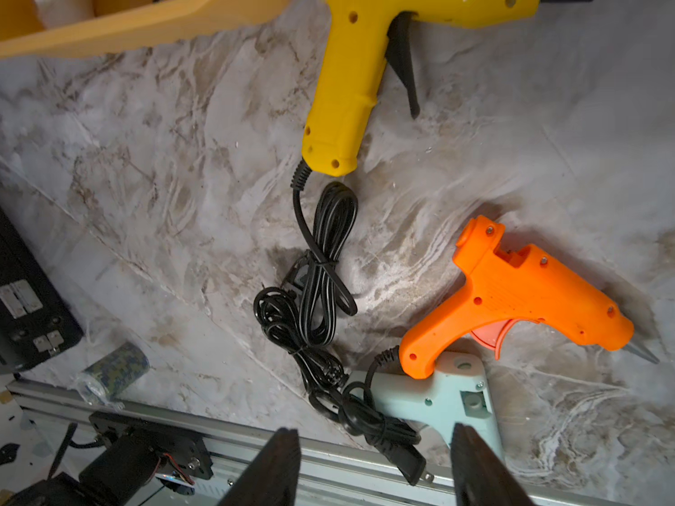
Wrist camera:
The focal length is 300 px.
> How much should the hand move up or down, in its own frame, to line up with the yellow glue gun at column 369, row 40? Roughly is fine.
0.11 m up.
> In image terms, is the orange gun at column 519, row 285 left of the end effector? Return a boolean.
False
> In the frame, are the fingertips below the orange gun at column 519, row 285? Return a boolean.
True.
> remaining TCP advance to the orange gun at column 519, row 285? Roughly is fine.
~0.08 m.
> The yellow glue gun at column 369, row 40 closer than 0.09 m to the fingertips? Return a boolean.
False
